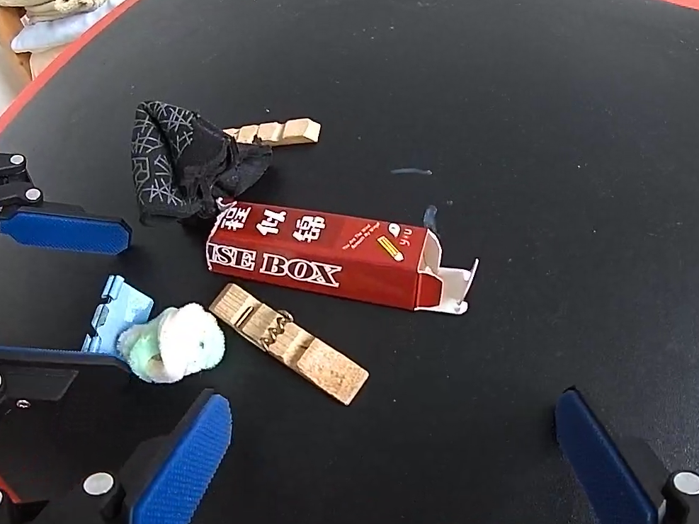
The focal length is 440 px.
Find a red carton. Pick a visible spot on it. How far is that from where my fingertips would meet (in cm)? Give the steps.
Where the fingertips would meet: at (393, 397), depth ≈ 12.9 cm
Red carton: at (319, 260), depth ≈ 13.3 cm
Forward = object depth − fingertip depth = 13.3 − 12.9 = 0.4 cm
Right of the fingertips ≈ -2.3 cm
Down from the fingertips ≈ -4.2 cm
Total distance = √(forward² + right² + down²) = √(0.4² + (-2.3)² + (-4.2)²) = 4.8 cm
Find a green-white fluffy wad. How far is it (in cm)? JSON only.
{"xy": [175, 352], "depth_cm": 11.4}
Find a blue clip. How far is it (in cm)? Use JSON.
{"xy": [121, 306], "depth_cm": 13.1}
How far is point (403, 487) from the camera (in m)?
0.11
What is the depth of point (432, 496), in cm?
10.6
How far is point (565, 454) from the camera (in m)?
0.10
